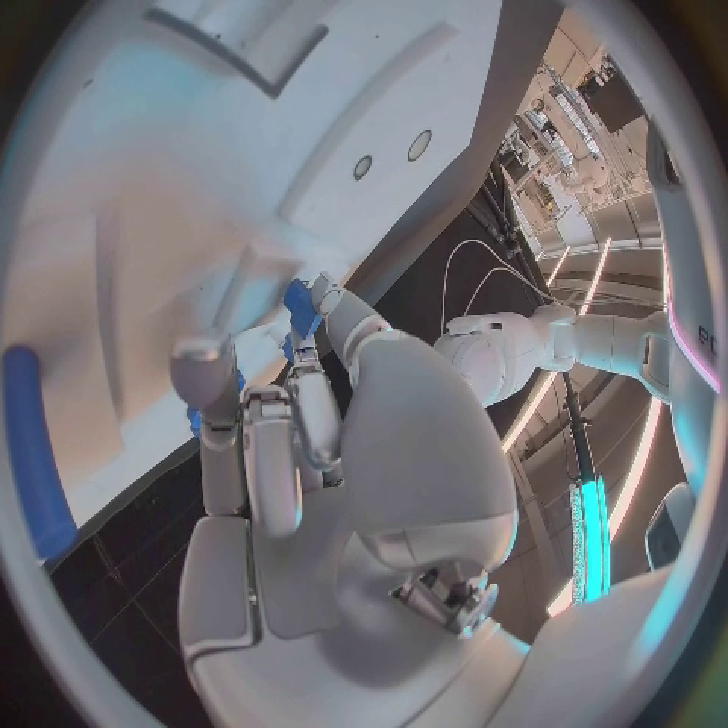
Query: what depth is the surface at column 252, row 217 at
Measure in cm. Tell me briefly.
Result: The range from the camera to the surface at column 252, row 217 is 7.1 cm.
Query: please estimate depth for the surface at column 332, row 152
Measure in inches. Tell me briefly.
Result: The surface at column 332, row 152 is at a depth of 2.6 in.
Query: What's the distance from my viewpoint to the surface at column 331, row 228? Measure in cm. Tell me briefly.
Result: The distance between the lens and the surface at column 331, row 228 is 11.4 cm.
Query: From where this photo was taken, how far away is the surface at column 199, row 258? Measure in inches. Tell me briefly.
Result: The estimated depth of the surface at column 199, row 258 from the camera is 2.5 in.
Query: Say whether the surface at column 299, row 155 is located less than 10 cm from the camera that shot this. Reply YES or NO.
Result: YES
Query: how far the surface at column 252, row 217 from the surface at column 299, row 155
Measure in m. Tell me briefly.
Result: The surface at column 252, row 217 and the surface at column 299, row 155 are 0.028 m apart.
